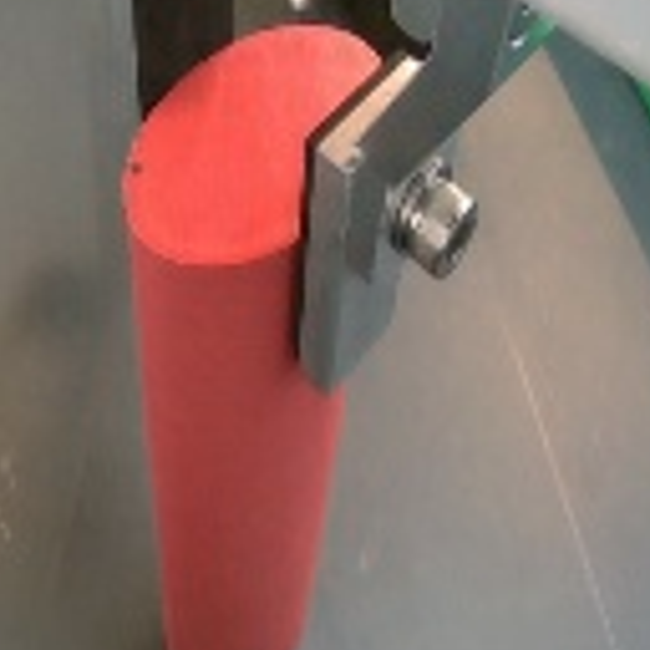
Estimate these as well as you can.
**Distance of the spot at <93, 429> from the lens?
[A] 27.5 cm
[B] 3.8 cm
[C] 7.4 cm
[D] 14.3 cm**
A

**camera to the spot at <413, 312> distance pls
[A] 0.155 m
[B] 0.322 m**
B

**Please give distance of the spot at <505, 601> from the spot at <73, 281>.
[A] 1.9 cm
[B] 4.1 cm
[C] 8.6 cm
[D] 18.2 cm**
D

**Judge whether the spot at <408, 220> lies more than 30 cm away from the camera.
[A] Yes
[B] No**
B

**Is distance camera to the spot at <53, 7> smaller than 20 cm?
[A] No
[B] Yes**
A

